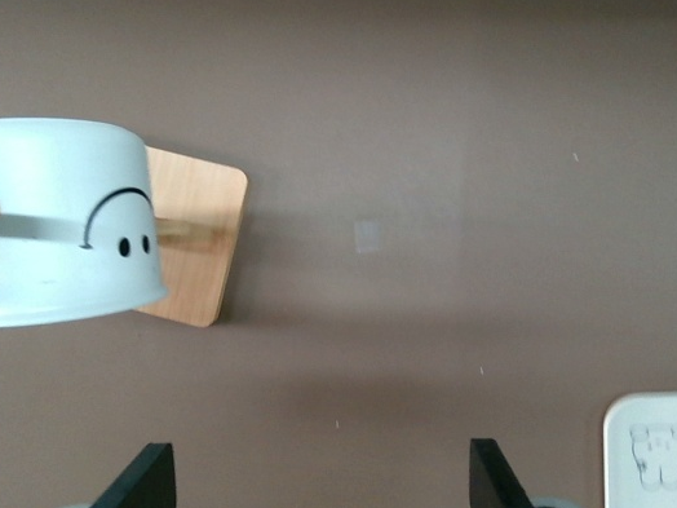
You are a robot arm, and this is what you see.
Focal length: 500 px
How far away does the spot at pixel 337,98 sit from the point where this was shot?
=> 0.494 m
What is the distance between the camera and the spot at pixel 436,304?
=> 0.490 m
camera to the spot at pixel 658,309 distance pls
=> 0.474 m
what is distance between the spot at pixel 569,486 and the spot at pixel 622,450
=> 0.063 m
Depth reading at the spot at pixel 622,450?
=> 0.475 m
